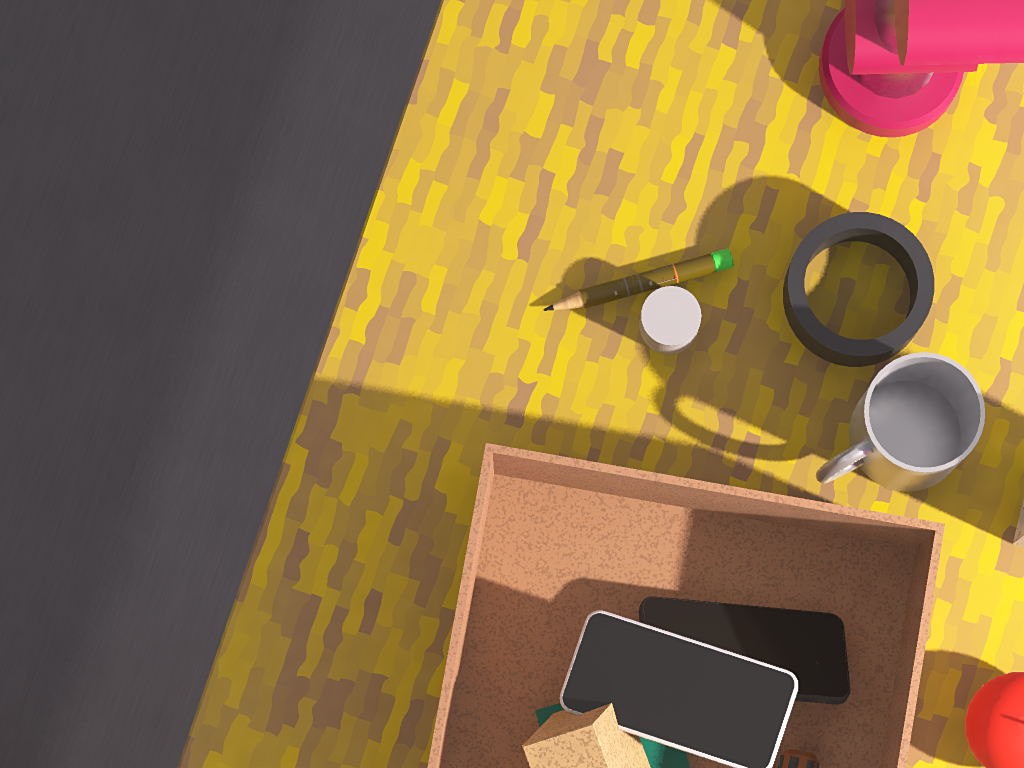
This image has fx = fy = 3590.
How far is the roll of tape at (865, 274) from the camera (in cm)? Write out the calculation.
Real size: about 10.4 cm
Endpoints: (823, 359), (892, 220)
Size in the image = sqrt((892 - 823)^2 + (359 - 220)^2) = 155 px
Distance from the camera = focal length * real size / size in the image = 3590 * 10.4 / 155 = 240.9 cm
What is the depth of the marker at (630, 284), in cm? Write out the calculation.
Real size: about 13.2 cm
Endpoints: (544, 309), (731, 257)
Size in the image = sqrt((731 - 544)^2 + (309 - 257)^2) = 194 px
Distance from the camera = focal length * real size / size in the image = 3590 * 13.2 / 194 = 244.3 cm
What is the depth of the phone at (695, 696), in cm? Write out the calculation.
Real size: about 14.5 cm
Endpoints: (573, 657), (785, 726)
Size in the image = sqrt((785 - 573)^2 + (726 - 657)^2) = 223 px
Distance from the camera = focal length * real size / size in the image = 3590 * 14.5 / 223 = 233.4 cm
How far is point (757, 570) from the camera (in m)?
2.422
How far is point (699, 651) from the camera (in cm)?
234.1
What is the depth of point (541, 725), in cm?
240.2
